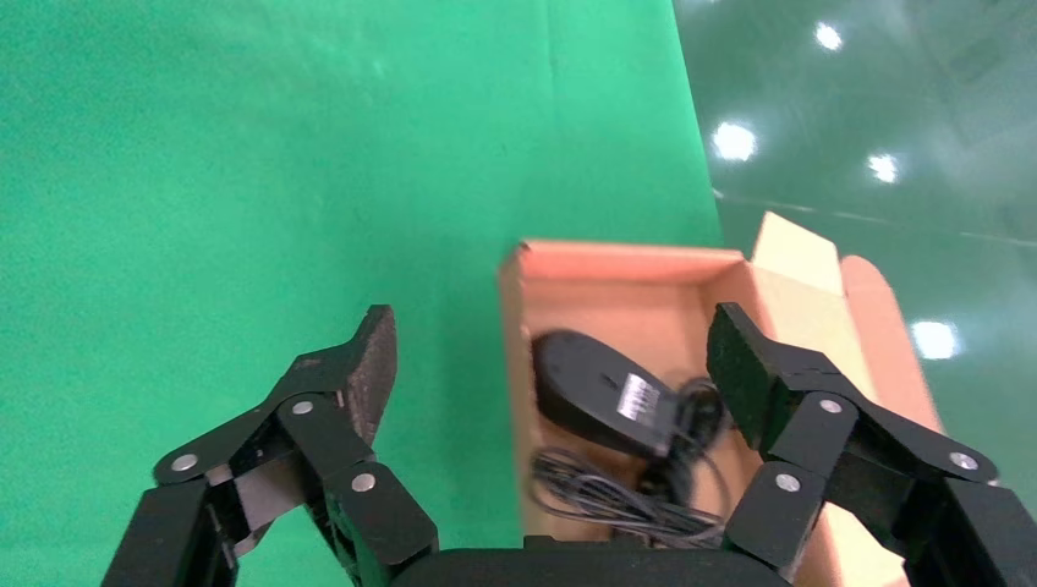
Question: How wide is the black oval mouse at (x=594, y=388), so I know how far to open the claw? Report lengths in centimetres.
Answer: It's about 5.7 centimetres across.

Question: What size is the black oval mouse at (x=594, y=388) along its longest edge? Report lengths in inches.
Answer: Roughly 3.9 inches.

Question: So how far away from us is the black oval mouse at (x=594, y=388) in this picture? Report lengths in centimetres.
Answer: It's about 32.3 centimetres away.

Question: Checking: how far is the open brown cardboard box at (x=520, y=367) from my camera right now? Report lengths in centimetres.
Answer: Close to 32.3 centimetres.

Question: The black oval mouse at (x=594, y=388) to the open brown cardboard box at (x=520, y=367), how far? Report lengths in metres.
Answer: It's about 0.047 metres.

